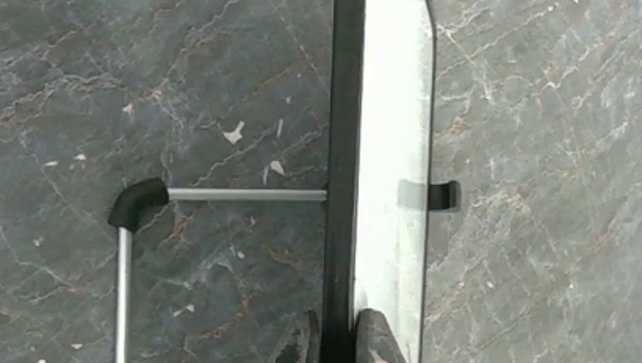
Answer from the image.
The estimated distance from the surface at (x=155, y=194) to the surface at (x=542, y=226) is 9.8 in.
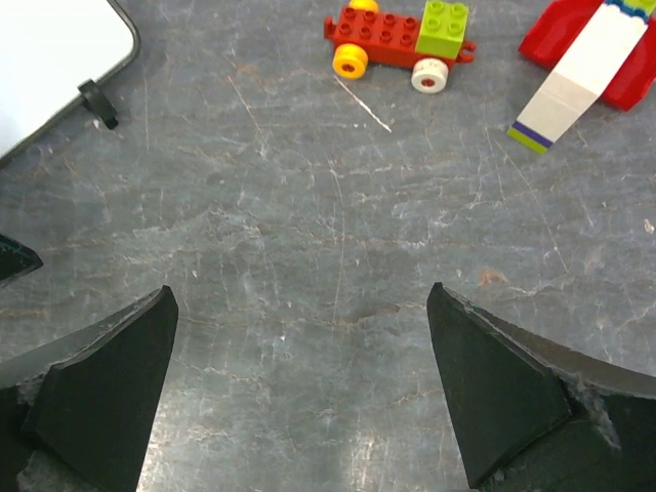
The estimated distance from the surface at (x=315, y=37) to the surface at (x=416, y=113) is 4.4 in.
